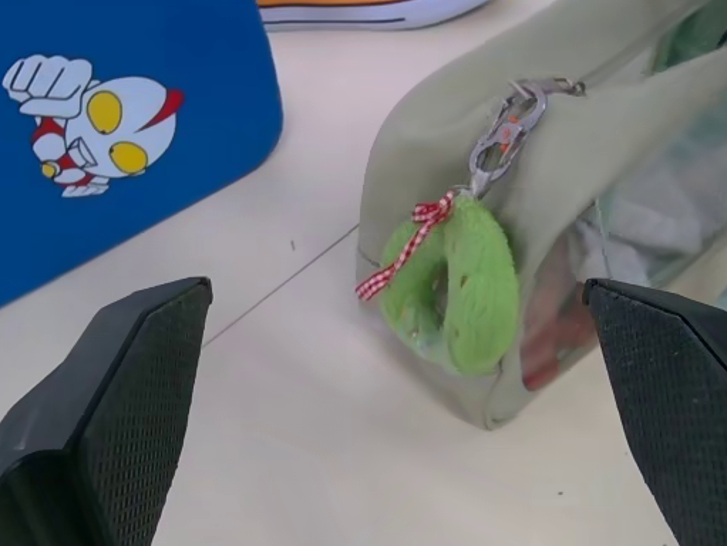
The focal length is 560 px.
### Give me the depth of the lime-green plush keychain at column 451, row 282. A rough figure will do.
Approximately 17 centimetres.

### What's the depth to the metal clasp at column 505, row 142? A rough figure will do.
Approximately 17 centimetres.

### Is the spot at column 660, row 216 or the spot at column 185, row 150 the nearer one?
The spot at column 660, row 216.

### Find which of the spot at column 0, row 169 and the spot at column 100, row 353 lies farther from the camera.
The spot at column 0, row 169.

